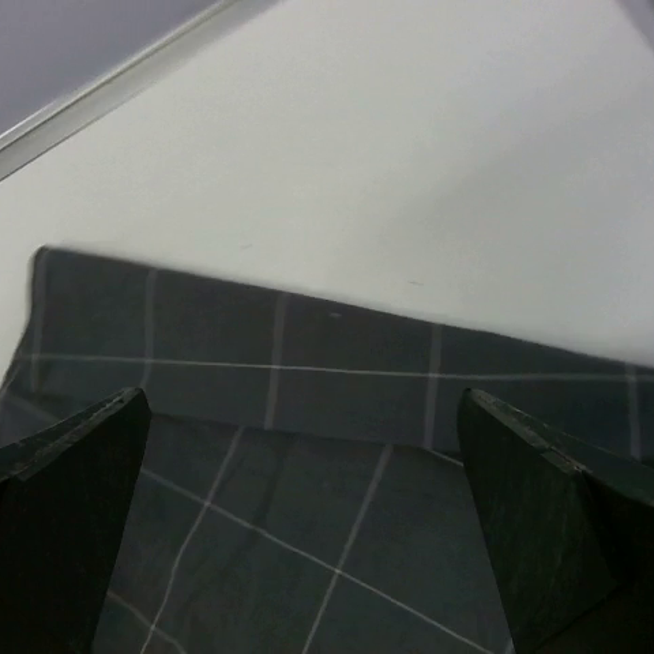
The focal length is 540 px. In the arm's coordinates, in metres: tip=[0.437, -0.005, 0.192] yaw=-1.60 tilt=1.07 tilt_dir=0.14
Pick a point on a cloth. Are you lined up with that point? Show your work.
Cloth: at (301, 518)
Where the gripper would land if it went straight down: (396, 415)
Error right in the picture ≈ -0.060 m
Error up in the picture ≈ -0.062 m
Picture right, in the arm's axes = (cos(yaw), sin(yaw)) = (cos(-1.60), sin(-1.60)) = (-0.029, -1.000)
Picture up, in the arm's axes = (-sin(yaw), cos(yaw)) = (1.000, -0.029)
Move = error right × picture right + error up × picture up = -0.060 × (-0.029, -1.000) + (-0.062) × (1.000, -0.029) = (-0.060, 0.062) m
Target = tip + move = (0.437, -0.005) + (-0.060, 0.062) = (0.377, 0.057) m
Length of the move = √((-0.060)² + 0.062²) = 0.086 m
Lined up (within 0.02 m)? 0.086 ≥ 0.02, so no
